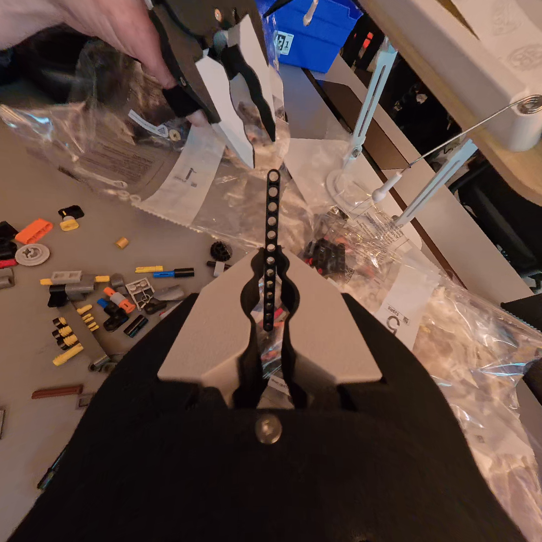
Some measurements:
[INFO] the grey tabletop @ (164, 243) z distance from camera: 211 mm
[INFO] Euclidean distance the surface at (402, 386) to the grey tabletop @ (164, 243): 208 mm
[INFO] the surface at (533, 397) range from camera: 278 mm
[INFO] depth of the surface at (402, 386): 62 mm
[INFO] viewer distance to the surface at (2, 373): 140 mm
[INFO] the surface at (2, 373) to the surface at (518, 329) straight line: 390 mm
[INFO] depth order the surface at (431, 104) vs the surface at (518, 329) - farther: The surface at (431, 104)
